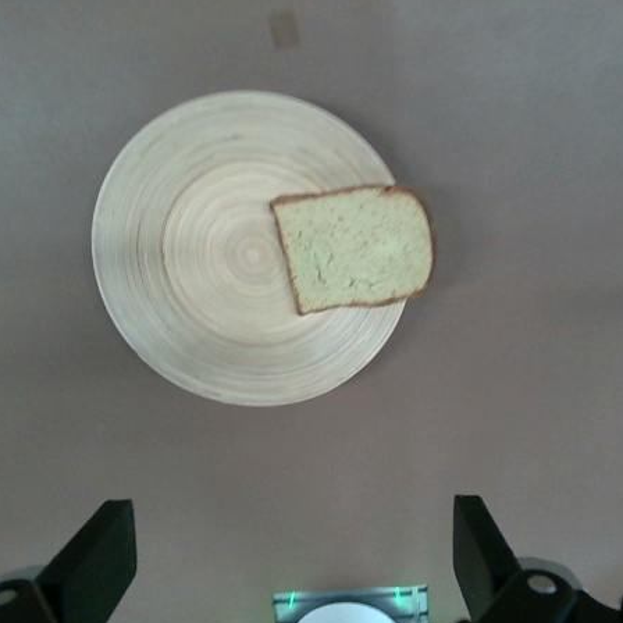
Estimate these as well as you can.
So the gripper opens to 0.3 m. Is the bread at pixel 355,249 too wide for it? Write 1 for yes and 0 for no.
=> 0
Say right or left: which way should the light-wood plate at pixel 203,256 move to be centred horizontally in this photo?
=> right
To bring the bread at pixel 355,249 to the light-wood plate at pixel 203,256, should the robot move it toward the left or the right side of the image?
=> left
